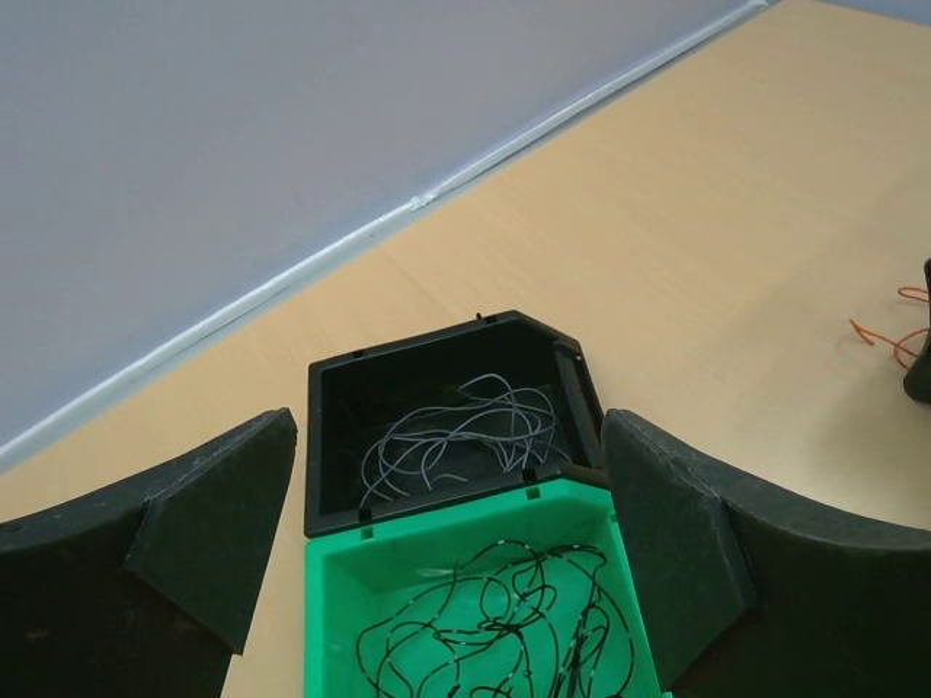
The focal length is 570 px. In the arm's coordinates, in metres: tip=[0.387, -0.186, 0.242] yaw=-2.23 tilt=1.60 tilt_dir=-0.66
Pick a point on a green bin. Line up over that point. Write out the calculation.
Green bin: at (322, 611)
Where the gripper would land: (545, 638)
Gap right in the image ≈ -0.098 m
Gap up in the image ≈ 0.000 m
Image right, in the arm's axes = (cos(yaw), sin(yaw)) = (cos(-2.23), sin(-2.23)) = (-0.612, -0.790)
Image up, in the arm's axes = (-sin(yaw), cos(yaw)) = (0.790, -0.612)
Move = gap right × image right + gap up × image up = -0.098 × (-0.612, -0.790) + 0.000 × (0.790, -0.612) = (0.060, 0.077) m
Goal = tip + move = (0.387, -0.186) + (0.060, 0.077) = (0.447, -0.109) m
Length of the move = √(0.060² + 0.077²) = 0.098 m
Lined up before the move (within 0.02 m)? 0.098 ≥ 0.02, so no
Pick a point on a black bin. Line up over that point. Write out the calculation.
Black bin: at (313, 436)
Where the gripper would land: (545, 638)
Gap right in the image ≈ -0.118 m
Gap up in the image ≈ 0.096 m
Image right, in the arm's axes = (cos(yaw), sin(yaw)) = (cos(-2.23), sin(-2.23)) = (-0.612, -0.790)
Image up, in the arm's axes = (-sin(yaw), cos(yaw)) = (0.790, -0.612)
Move = gap right × image right + gap up × image up = -0.118 × (-0.612, -0.790) + 0.096 × (0.790, -0.612) = (0.148, 0.034) m
Goal = tip + move = (0.387, -0.186) + (0.148, 0.034) = (0.535, -0.152) m
Length of the move = √(0.148² + 0.034²) = 0.152 m
Lined up before the move (within 0.02 m)? 0.152 ≥ 0.02, so no
